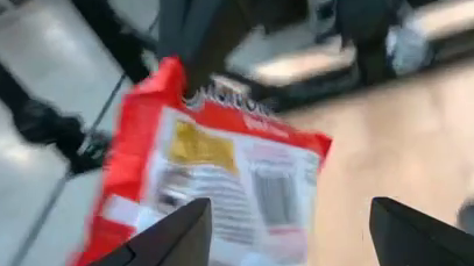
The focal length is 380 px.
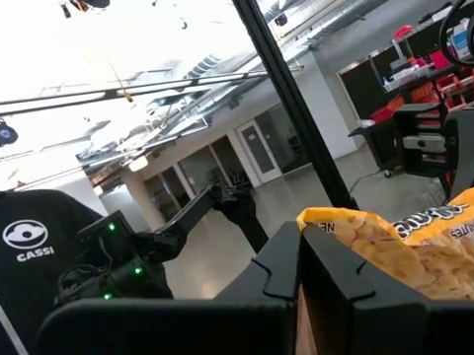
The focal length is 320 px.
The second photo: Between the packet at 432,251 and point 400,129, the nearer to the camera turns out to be the packet at 432,251.
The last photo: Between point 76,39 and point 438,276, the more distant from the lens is point 76,39.
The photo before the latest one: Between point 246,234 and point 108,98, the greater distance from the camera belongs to point 108,98.
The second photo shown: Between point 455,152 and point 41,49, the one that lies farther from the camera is point 41,49.
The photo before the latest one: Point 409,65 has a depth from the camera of 57.6 centimetres.
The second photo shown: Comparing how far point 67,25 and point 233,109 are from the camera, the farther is point 233,109.
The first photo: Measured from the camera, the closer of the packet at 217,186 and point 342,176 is the packet at 217,186.
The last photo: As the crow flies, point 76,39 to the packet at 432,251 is 387.3 centimetres.
